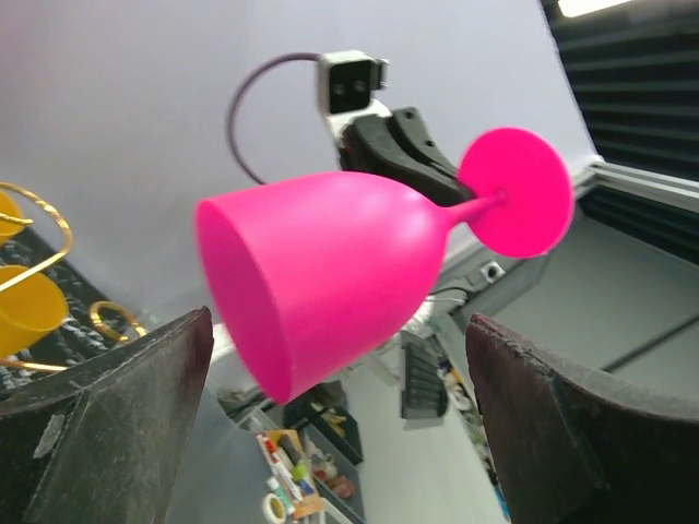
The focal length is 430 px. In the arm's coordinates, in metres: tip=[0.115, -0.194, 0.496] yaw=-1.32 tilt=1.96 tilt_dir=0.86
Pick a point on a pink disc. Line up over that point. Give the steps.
Pink disc: pixel (510, 163)
Going straight down, the gripper lands at: (336, 319)
Error right in the picture ≈ 0.004 m
Error up in the picture ≈ 0.090 m
Picture right, in the arm's axes = (cos(yaw), sin(yaw)) = (cos(-1.32), sin(-1.32)) = (0.248, -0.969)
Picture up, in the arm's axes = (-sin(yaw), cos(yaw)) = (0.969, 0.248)
Move = error right * picture right + error up * picture up = 0.004 * (0.248, -0.969) + 0.090 * (0.969, 0.248) = (0.088, 0.018) m
Target = tip + move = (0.115, -0.194) + (0.088, 0.018) = (0.203, -0.176) m
Distance to move = sqrt(0.088^2 + 0.018^2) = 0.090 m
Lined up before the move (within 0.02 m)? 0.090 >= 0.02, so no
